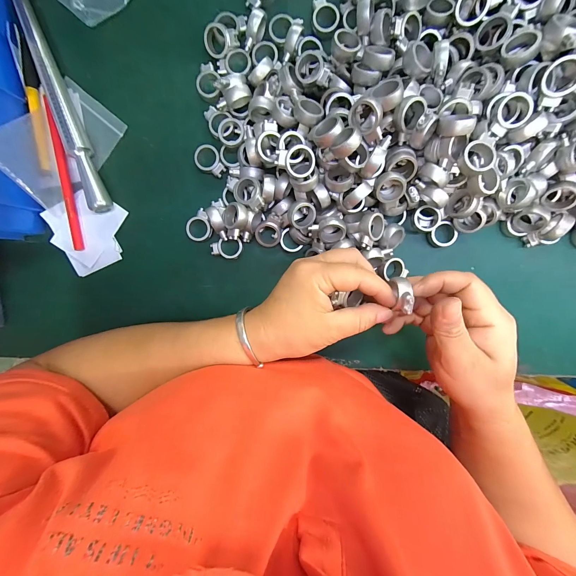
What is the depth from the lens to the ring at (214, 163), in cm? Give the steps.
Edge pixels: (203, 144), (218, 177)
True span parallel to the image plane: about 3.8 cm
Span in pixels = sqrt((218 - 203)^2 + (177 - 144)^2) = 36 px
Focal length: about 270 px
Distance = focal length * true span / span in pixels = 270 * 3.8 / 36 = 28.5 cm
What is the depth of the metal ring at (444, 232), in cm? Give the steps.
Edge pixels: (430, 244), (453, 226)
True span parallel to the image plane: about 3.0 cm
Span in pixels = sqrt((453 - 430)^2 + (244 - 226)^2) = 29 px
Distance = focal length * true span / span in pixels = 270 * 3.0 / 29 = 27.9 cm
